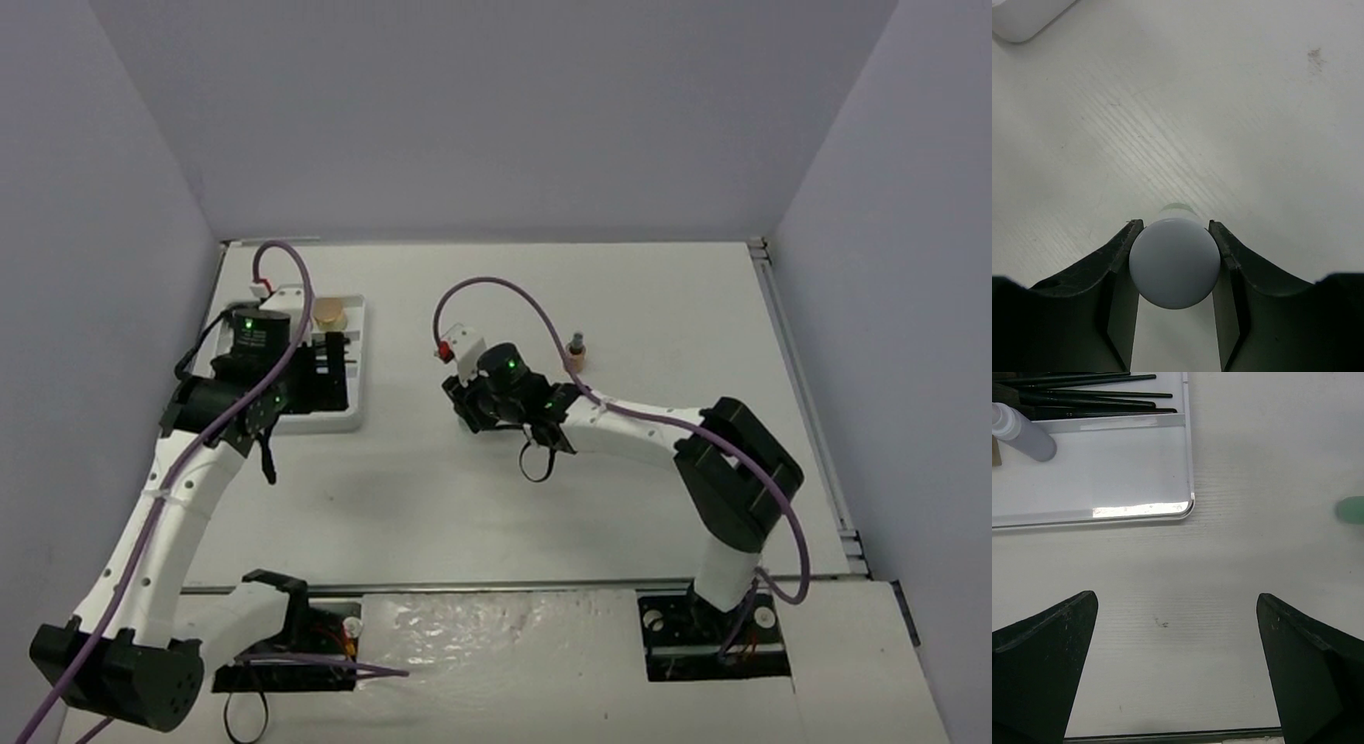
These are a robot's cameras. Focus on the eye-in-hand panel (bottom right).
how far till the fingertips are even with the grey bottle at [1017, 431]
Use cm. Estimated 17.0 cm.
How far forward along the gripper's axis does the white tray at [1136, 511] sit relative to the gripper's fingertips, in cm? That'd be 18.1 cm.
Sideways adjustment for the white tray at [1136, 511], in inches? Roughly 2.1 in left.
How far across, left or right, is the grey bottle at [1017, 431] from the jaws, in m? 0.144 m left or so.
